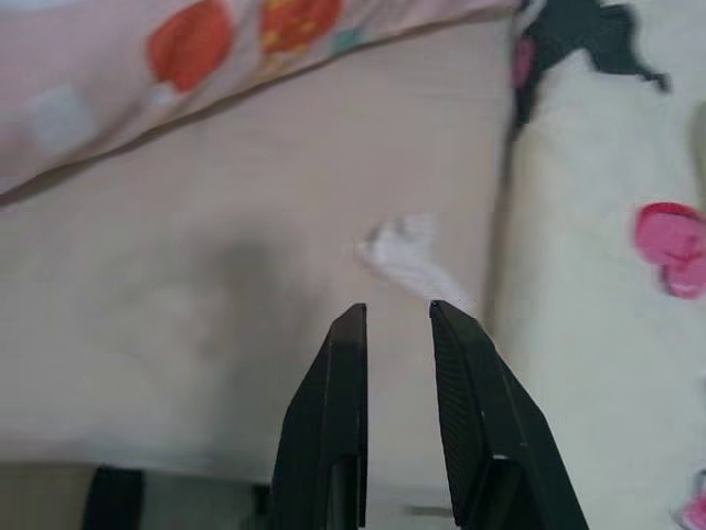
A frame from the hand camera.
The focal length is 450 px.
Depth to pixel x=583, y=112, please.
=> 33.7 cm.
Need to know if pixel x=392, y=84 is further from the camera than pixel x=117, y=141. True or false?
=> True.
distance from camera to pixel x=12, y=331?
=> 29.4 cm.
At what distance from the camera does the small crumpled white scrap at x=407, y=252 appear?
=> 33.3 cm.
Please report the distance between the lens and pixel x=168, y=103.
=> 29.8 cm.
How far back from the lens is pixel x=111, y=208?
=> 32.3 cm.
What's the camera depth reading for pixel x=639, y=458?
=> 28.8 cm.
